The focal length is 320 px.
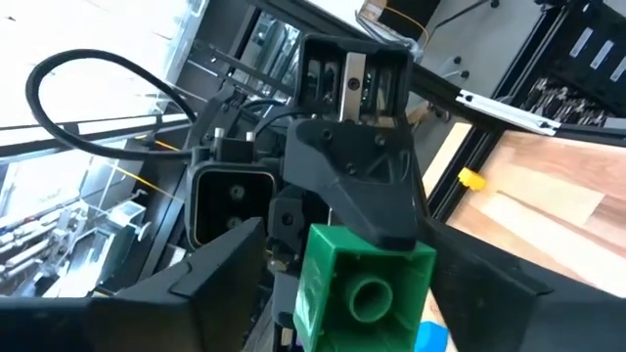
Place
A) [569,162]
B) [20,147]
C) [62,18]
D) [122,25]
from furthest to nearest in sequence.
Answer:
[122,25], [62,18], [20,147], [569,162]

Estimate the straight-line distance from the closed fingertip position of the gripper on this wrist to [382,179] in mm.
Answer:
29

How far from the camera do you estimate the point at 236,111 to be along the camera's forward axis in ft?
0.78

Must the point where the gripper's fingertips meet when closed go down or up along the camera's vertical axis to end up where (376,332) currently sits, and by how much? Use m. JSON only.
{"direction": "down", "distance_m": 0.026}

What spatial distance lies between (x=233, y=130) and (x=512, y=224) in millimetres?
410

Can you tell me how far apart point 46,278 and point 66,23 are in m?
2.64

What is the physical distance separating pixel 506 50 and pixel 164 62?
3.89 metres

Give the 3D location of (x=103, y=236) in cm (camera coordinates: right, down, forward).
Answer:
(-269.5, 72.6, 399.1)

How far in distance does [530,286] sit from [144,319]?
2.66 inches

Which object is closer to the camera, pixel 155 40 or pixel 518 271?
pixel 518 271

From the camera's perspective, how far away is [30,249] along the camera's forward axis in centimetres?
308.1

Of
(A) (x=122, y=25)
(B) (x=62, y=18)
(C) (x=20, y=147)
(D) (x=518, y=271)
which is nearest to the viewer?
(D) (x=518, y=271)

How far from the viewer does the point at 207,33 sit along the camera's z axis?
4078mm

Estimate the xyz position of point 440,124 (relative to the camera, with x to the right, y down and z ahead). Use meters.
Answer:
(1.083, -0.470, 2.722)

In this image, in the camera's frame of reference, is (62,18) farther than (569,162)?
Yes

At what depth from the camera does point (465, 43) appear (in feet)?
10.63

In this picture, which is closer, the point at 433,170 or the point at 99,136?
the point at 433,170

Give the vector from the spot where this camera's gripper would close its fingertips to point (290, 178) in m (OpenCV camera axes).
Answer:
(-0.021, -0.019, 0.033)

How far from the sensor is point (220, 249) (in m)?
0.08

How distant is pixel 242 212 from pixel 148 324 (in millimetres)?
131

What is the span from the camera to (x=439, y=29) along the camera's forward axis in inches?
168.39

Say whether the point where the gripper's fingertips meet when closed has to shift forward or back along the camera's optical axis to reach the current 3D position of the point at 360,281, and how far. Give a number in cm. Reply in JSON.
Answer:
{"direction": "back", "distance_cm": 2.7}

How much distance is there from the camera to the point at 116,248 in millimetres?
4189

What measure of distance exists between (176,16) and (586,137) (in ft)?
15.46

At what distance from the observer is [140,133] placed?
2.77 meters

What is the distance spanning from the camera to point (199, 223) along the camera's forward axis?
16.1 centimetres

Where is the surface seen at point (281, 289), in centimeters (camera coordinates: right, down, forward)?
(-1.6, 5.4, 15.3)
